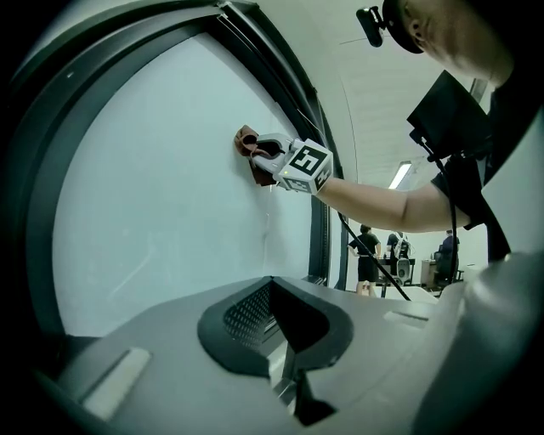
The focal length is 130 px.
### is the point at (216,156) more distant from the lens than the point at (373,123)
no

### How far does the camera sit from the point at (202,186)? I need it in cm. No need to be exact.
The picture puts the point at (202,186) at a depth of 22 centimetres.

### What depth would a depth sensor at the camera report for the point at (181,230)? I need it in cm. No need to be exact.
The camera sees the point at (181,230) at a depth of 18 centimetres.

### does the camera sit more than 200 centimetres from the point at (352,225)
yes

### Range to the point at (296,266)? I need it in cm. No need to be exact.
From the viewpoint of this photo, the point at (296,266) is 51 centimetres away.

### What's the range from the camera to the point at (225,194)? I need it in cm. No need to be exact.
The camera sees the point at (225,194) at a depth of 26 centimetres.

